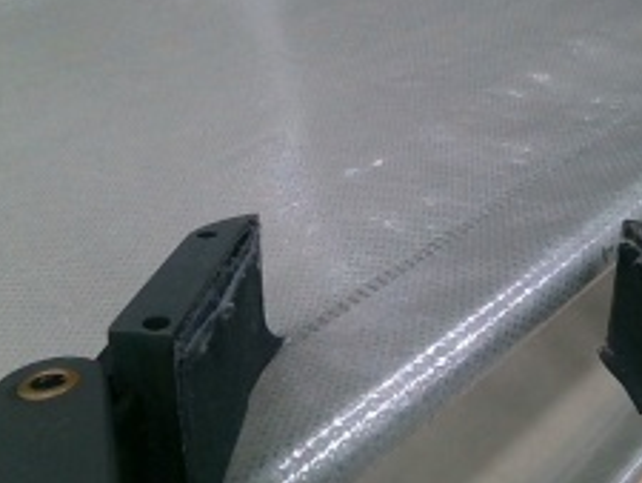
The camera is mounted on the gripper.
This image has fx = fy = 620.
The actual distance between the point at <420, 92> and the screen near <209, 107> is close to 7 centimetres.
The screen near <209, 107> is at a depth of 22 centimetres.
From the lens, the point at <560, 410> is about 29 centimetres away.
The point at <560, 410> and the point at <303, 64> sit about 20 centimetres from each other.
